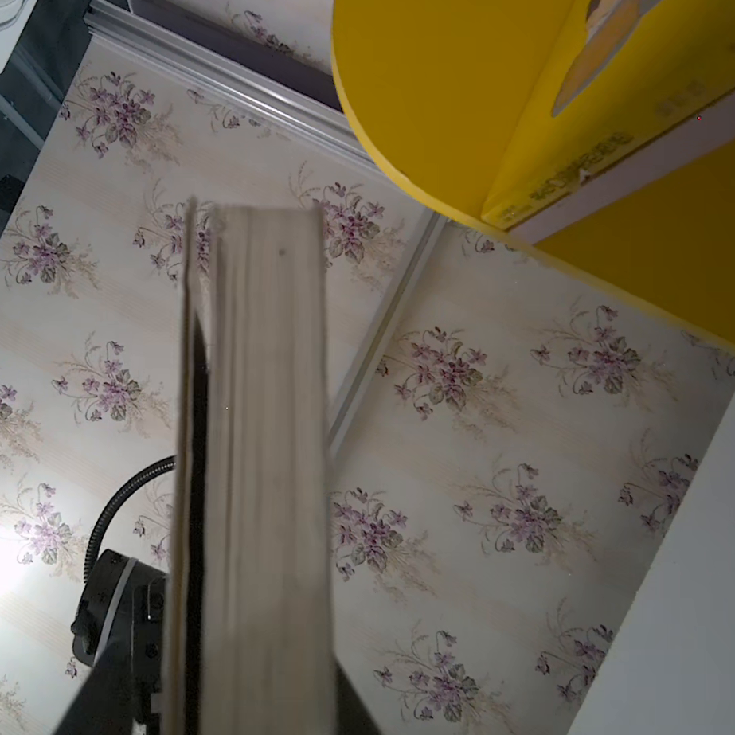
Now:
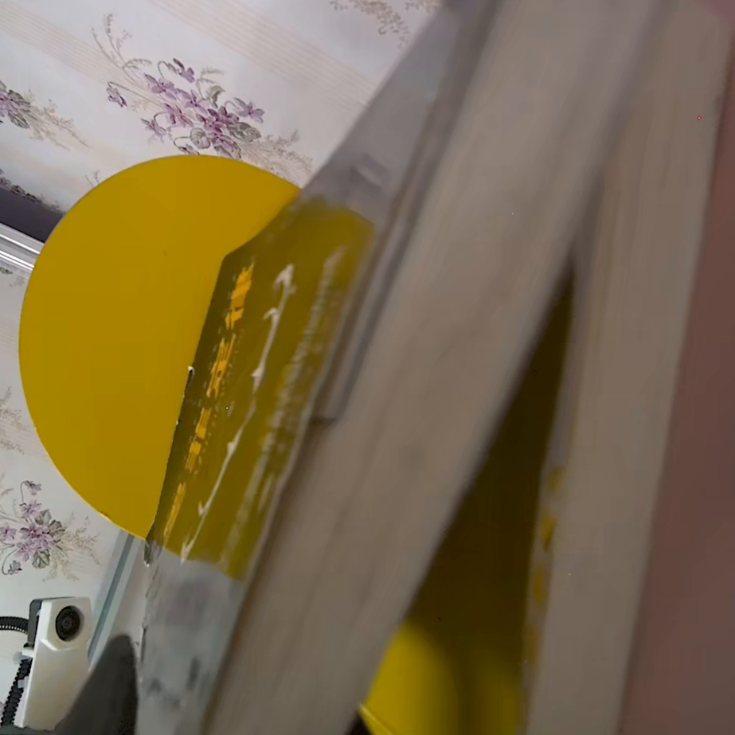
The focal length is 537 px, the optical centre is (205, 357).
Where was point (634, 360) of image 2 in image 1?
out of view
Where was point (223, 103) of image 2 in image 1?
out of view
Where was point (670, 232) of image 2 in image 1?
out of view
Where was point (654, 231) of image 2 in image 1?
out of view
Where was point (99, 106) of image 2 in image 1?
out of view
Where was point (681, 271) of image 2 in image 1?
out of view
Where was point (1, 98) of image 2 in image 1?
out of view
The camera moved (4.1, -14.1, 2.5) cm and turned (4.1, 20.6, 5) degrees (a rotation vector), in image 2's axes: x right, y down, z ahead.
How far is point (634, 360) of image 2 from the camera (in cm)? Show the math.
Match in image 1: out of view, so can't triangulate
Estimated depth ~ 8.4 cm
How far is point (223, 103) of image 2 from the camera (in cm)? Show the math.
Match in image 1: out of view, so can't triangulate
Estimated depth ~ 41.4 cm
